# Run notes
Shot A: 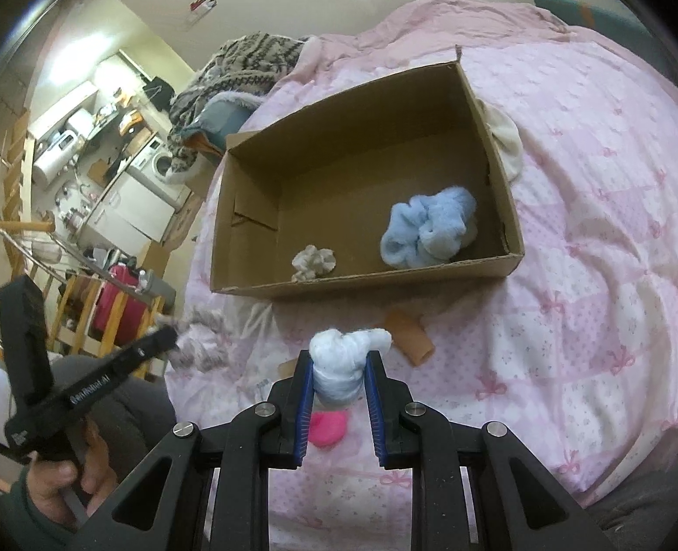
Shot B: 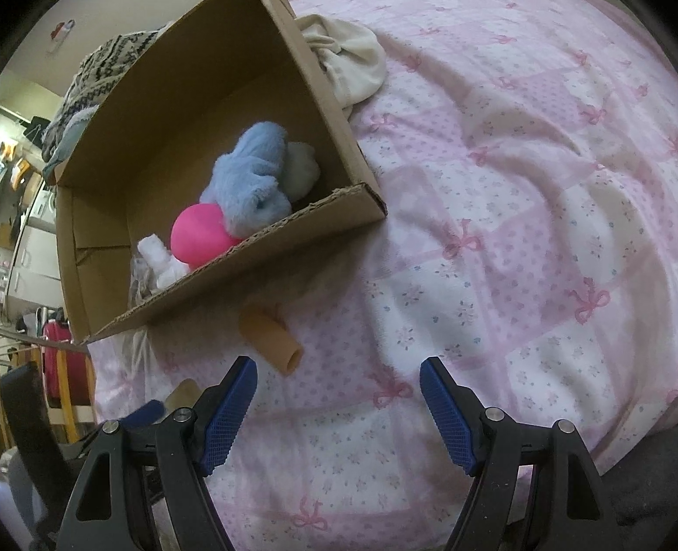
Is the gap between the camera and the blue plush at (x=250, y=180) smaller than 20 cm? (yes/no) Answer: Yes.
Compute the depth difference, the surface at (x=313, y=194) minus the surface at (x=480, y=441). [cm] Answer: 11.6 cm.
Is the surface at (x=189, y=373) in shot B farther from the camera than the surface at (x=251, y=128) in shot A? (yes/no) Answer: No.
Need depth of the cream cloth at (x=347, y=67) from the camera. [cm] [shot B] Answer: 19.2 cm.
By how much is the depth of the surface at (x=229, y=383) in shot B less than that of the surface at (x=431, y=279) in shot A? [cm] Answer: 12.3 cm.
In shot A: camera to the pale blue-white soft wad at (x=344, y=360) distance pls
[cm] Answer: 11.0 cm.
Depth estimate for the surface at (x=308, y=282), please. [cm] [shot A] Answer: 20.0 cm.
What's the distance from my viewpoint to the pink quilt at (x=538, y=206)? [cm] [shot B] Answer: 12.0 cm.
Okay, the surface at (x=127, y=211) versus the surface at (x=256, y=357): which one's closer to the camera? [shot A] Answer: The surface at (x=256, y=357).
